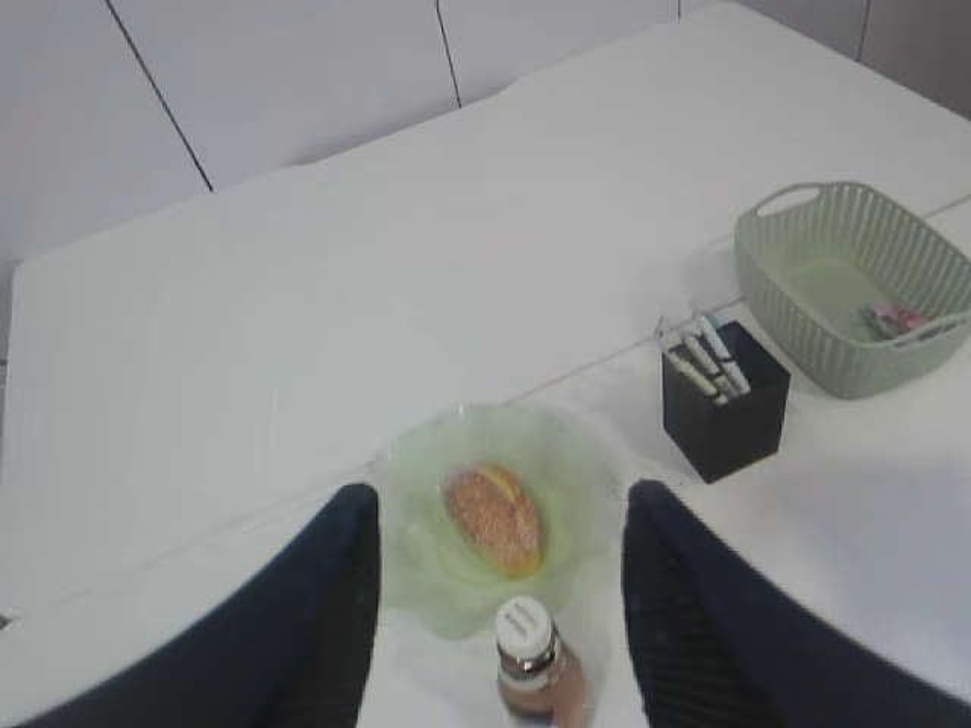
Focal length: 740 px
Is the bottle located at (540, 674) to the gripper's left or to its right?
right
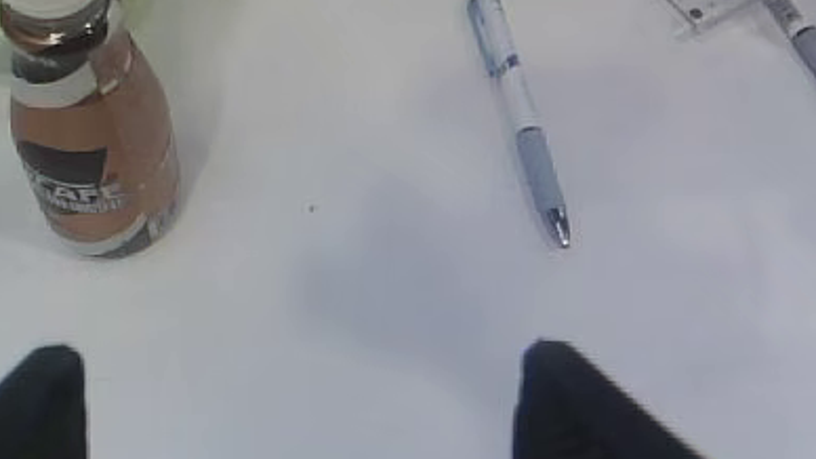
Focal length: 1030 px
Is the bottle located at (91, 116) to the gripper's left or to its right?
left
